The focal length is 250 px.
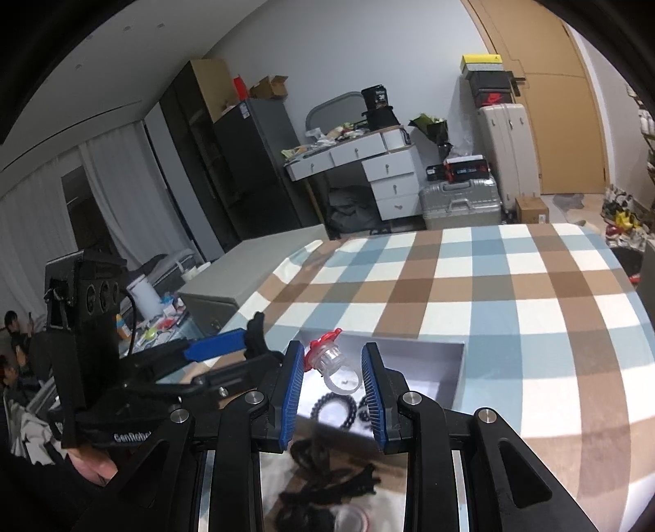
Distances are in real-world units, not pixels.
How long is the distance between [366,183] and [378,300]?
74.37 inches

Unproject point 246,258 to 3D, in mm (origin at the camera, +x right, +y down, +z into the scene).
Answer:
(-260, -77, 719)

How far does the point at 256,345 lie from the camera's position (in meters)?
0.18

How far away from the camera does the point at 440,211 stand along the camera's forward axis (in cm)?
130.6

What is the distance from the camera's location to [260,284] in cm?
53.6

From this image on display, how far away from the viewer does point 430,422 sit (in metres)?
0.06

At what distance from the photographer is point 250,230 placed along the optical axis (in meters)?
2.46

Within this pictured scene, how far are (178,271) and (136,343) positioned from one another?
812 mm

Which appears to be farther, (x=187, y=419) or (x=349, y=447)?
(x=349, y=447)

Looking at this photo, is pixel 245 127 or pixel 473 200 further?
pixel 245 127

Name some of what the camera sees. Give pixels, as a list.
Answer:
- clear plastic ring [337, 368]

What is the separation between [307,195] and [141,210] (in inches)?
94.56

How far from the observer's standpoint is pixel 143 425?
83 mm

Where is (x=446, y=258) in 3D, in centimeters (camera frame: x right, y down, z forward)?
(20.1, -4.5, 41.8)

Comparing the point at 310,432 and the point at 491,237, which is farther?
the point at 491,237

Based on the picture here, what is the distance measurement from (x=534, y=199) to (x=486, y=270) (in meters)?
1.27

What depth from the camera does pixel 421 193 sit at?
4.362ft

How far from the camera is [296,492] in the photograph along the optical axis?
17.0cm
